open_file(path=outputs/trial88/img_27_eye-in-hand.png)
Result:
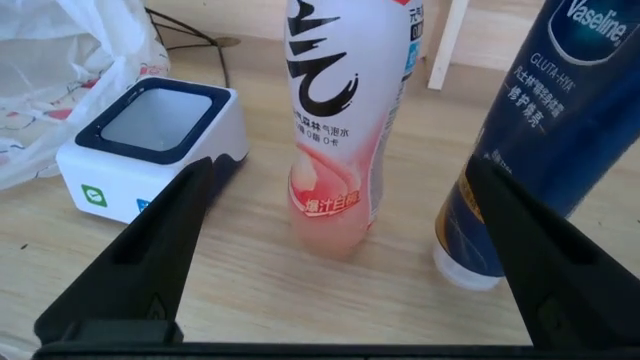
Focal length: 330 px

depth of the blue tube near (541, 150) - 0.15 m
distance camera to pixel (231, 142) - 0.29 m
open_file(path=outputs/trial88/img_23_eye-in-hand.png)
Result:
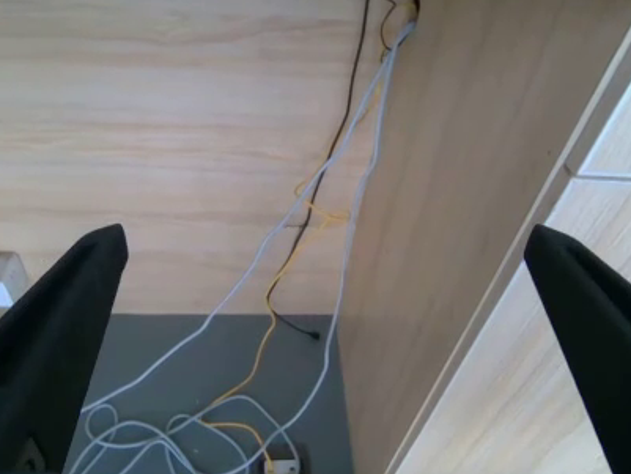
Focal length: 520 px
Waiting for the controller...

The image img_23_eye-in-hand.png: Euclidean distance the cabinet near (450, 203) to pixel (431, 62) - 0.20 m
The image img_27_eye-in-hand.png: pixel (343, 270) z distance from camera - 0.24 m
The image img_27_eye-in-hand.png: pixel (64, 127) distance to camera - 0.32 m
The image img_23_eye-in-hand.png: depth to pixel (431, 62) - 0.71 m
